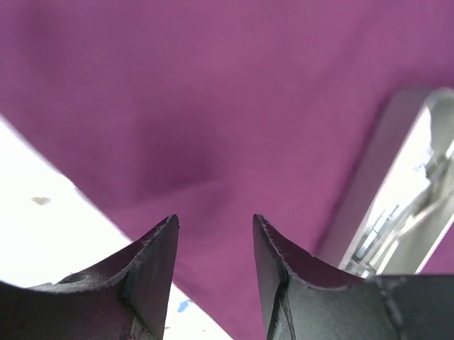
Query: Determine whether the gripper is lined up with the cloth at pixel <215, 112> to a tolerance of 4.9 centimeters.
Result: Yep.
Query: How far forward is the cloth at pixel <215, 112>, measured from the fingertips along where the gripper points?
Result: Approximately 0.052 meters.
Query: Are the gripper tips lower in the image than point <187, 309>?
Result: Nope.
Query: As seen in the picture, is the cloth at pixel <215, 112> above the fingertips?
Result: Yep.
